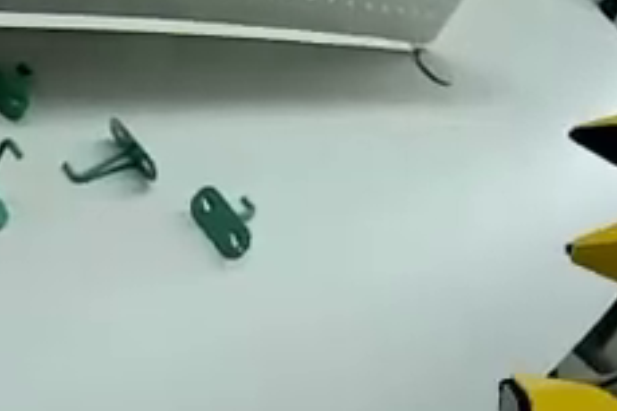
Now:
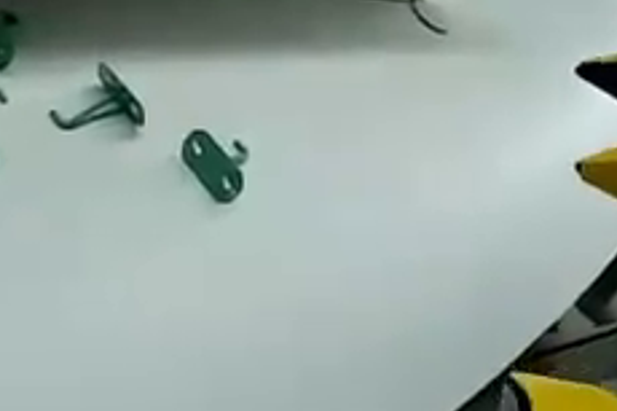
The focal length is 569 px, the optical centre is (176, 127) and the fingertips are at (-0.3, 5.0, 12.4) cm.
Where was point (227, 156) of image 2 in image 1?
[235, 212]
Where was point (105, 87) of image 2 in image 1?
[117, 142]
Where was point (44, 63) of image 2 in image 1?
[57, 114]
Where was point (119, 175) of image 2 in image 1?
[129, 230]
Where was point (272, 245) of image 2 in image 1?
[277, 302]
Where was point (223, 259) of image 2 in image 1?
[229, 315]
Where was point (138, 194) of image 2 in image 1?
[147, 249]
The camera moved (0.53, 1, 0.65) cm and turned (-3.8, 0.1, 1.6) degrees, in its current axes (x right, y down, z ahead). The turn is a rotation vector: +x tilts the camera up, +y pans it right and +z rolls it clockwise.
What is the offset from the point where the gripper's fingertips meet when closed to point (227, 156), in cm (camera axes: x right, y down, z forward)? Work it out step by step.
In image 1: (235, 212)
Lens distortion: small
With the camera's turn undone = (235, 212) rotated by (3.8, -0.1, -1.6) degrees = (235, 172)
Shift in y = 172 - 156 = 16 px
Pixels from centre = 172 - 127 = 45 px
Depth = (focal length · move down - pixels from centre · move ahead) / shift = (569 · 1 - 45 · 0.65) / 16 = (569 - 29.25) / 16 = 539.75 / 16 = 33.7 cm
Right of the camera = (x - centre x) · depth / focal length = (227 - 176) · 33.7 / 569 = 3.0 cm
Down from the camera = (y - centre y) · depth / focal length = (156 - 127) · 33.7 / 569 = 1.7 cm
Offset = (right, down, depth) - fingertips = (3.0, 1.7, 33.7) - (-0.3, 5.0, 12.4) = (3.3, -3.3, 21.3) cm
Would closing now pinch that exact spot? no
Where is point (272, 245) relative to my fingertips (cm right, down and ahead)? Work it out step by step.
In image 1: (277, 302)
Lens distortion: too large to triangulate
Depth ≈ 30.6 cm
Right of the camera ≈ 5.3 cm
Down from the camera ≈ 6.5 cm
Offset = (right, down, depth) - fingertips = (5.3, 6.5, 30.6) - (-0.3, 5.0, 12.4) = (5.6, 1.5, 18.2) cm
Would closing now pinch that exact spot? no
